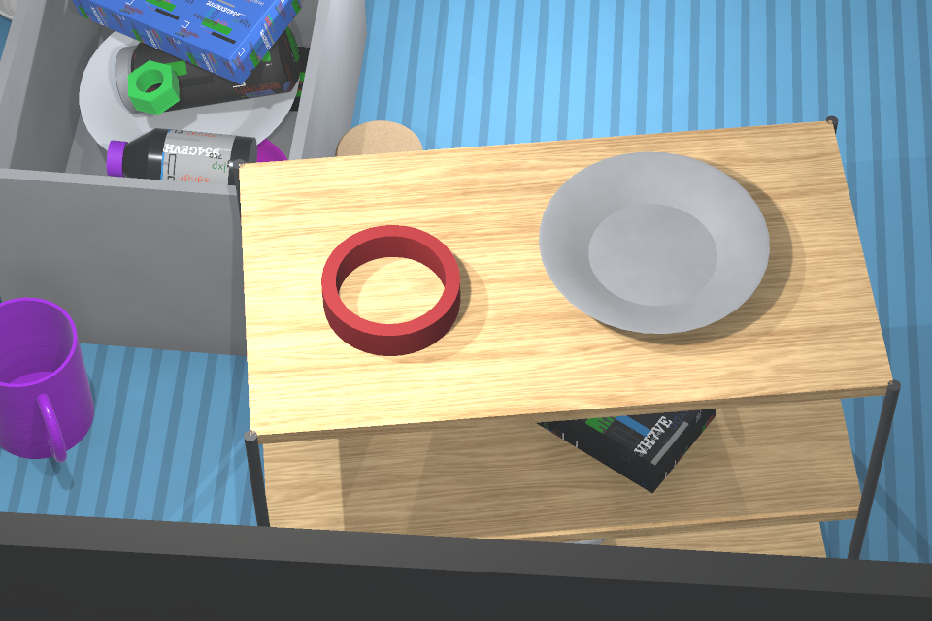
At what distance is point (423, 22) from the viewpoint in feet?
7.525

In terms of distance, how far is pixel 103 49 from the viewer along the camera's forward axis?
214.0 centimetres

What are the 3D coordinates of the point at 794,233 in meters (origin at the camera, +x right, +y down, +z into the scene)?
(0.234, -0.055, 1.715)

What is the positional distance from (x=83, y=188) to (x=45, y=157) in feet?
0.721

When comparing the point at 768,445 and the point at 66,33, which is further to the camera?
the point at 66,33

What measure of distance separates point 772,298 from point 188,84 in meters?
0.617

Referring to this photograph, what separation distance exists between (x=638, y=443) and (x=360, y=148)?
1.413 feet

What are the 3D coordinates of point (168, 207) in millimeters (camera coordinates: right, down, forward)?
(-235, -82, 1908)

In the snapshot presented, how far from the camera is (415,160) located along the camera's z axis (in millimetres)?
1758

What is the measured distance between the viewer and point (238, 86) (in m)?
2.055

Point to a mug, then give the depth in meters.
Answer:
[50,400], 1.947 meters

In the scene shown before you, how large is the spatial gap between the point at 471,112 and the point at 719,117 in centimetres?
22.9

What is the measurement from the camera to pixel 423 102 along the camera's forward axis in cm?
223.4

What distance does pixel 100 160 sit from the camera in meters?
2.192

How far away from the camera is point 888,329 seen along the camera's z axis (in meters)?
2.077

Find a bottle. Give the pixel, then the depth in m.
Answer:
[181, 156], 1.982 m

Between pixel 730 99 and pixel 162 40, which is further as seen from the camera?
pixel 730 99

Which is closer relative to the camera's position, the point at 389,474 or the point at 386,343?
the point at 386,343

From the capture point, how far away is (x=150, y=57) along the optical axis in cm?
206.8
